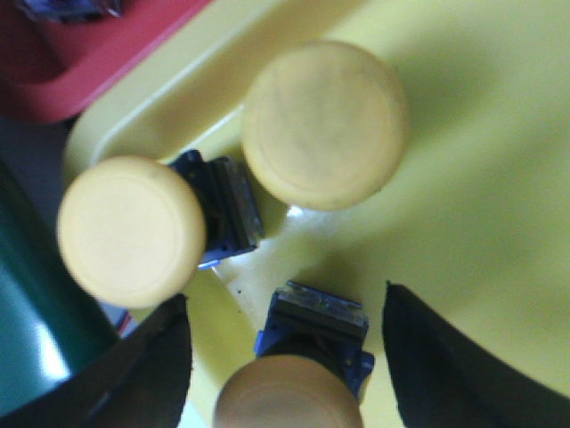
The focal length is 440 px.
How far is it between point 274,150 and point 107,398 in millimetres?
60

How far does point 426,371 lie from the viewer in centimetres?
8.6

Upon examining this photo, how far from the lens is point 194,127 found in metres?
0.18

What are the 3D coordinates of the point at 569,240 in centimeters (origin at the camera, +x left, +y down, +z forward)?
(-10.6, 1.3, 16.3)

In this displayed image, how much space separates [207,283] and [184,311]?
80 millimetres

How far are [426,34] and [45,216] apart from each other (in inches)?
5.93

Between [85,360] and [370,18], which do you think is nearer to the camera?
[85,360]

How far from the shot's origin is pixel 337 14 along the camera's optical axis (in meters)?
0.17

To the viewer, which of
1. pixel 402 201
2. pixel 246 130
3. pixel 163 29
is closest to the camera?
pixel 246 130

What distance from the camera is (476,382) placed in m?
0.07

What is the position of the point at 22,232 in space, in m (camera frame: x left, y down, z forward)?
(0.077, 0.008, 0.132)

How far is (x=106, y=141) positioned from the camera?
0.526 ft

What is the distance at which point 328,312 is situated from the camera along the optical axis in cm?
15.5

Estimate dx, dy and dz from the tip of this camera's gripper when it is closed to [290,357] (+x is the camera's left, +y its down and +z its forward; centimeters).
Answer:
(0.1, 0.7, -0.5)

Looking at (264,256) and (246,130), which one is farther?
(264,256)

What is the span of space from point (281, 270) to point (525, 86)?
11.6cm

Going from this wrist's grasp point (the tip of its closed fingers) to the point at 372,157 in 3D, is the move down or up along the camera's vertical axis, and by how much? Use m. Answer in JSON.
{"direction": "up", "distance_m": 0.042}

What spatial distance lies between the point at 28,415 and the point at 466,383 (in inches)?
2.63

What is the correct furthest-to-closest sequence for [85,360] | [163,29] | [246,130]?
[163,29]
[85,360]
[246,130]

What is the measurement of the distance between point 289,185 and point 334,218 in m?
0.08

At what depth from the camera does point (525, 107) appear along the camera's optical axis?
16.2 cm

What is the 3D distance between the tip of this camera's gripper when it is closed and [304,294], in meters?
0.05

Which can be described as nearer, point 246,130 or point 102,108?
point 246,130

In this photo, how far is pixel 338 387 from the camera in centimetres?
10.8

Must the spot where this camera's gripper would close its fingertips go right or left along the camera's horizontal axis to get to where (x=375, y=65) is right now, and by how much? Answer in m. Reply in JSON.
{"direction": "right", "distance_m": 0.018}

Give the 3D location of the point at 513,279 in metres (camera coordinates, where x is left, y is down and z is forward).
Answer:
(-0.088, 0.029, 0.168)

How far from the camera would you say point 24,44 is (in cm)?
17.9
